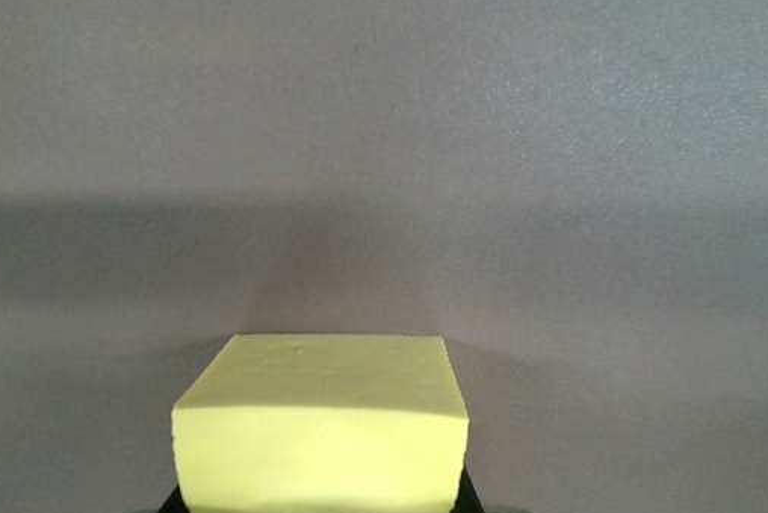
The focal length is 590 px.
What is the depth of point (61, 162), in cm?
17.1
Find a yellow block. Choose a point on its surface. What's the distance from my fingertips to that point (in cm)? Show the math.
Where the fingertips would meet: pixel (329, 472), depth ≈ 16.4 cm
Yellow block: pixel (319, 445), depth ≈ 12.1 cm
Forward = object depth − fingertip depth = 12.1 − 16.4 = -4.3 cm
Right of the fingertips ≈ 0.1 cm
Down from the fingertips ≈ -2.1 cm
Straight-line distance = √(forward² + right² + down²) = √((-4.3)² + 0.1² + (-2.1)²) = 4.8 cm
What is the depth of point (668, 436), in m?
0.178
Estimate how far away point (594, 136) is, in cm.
16.5
